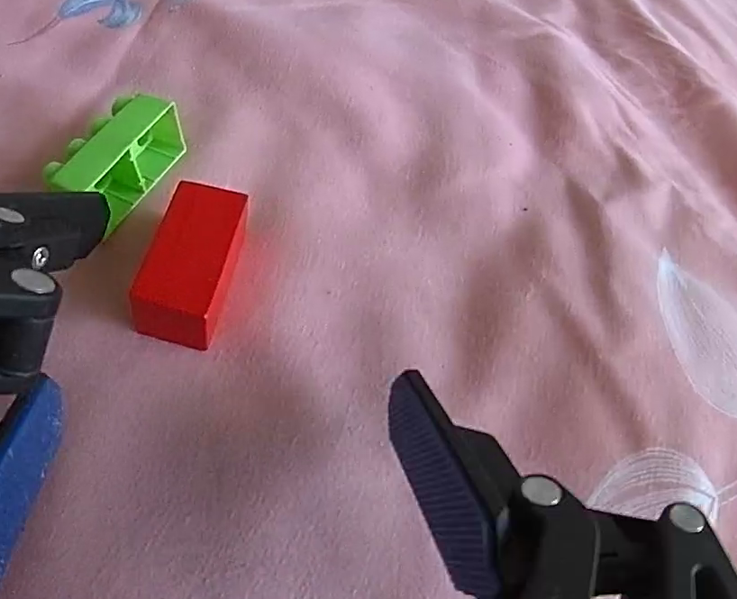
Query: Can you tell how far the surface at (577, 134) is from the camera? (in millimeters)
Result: Roughly 203 millimeters.
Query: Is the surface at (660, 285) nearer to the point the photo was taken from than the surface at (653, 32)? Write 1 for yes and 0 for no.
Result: 1
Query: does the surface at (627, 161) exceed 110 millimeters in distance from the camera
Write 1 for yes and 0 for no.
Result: 1
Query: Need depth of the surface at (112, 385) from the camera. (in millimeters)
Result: Roughly 126 millimeters.
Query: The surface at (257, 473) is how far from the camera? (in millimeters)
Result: Roughly 123 millimeters.
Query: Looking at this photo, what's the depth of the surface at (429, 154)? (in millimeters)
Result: Roughly 184 millimeters.
